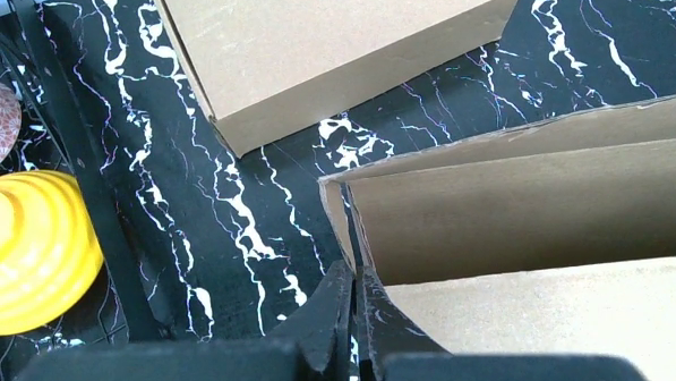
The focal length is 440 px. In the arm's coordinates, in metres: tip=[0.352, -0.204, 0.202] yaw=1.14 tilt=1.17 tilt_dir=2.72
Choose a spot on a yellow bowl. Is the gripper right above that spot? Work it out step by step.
Yellow bowl: pixel (51, 260)
Spot straight below the gripper: (366, 319)
Gap right in the picture ≈ -0.213 m
Gap up in the picture ≈ 0.032 m
Picture right, in the arm's axes = (cos(yaw), sin(yaw)) = (cos(1.14), sin(1.14)) = (0.418, 0.909)
Picture up, in the arm's axes = (-sin(yaw), cos(yaw)) = (-0.909, 0.418)
Move = gap right * picture right + gap up * picture up = -0.213 * (0.418, 0.909) + 0.032 * (-0.909, 0.418) = (-0.118, -0.180) m
Goal = tip + move = (0.352, -0.204) + (-0.118, -0.180) = (0.234, -0.384) m
Length of the move = sqrt((-0.118)^2 + (-0.180)^2) = 0.215 m
Lined up (within 0.02 m)? 0.215 >= 0.02, so no
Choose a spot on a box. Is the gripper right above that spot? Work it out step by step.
Box: pixel (290, 31)
Spot straight below the gripper: (366, 319)
Gap right in the picture ≈ -0.058 m
Gap up in the picture ≈ 0.208 m
Picture right, in the arm's axes = (cos(yaw), sin(yaw)) = (cos(1.14), sin(1.14)) = (0.418, 0.909)
Picture up, in the arm's axes = (-sin(yaw), cos(yaw)) = (-0.909, 0.418)
Move = gap right * picture right + gap up * picture up = -0.058 * (0.418, 0.909) + 0.208 * (-0.909, 0.418) = (-0.213, 0.034) m
Goal = tip + move = (0.352, -0.204) + (-0.213, 0.034) = (0.139, -0.170) m
Length of the move = sqrt((-0.213)^2 + 0.034^2) = 0.216 m
Lined up (within 0.02 m)? 0.216 >= 0.02, so no
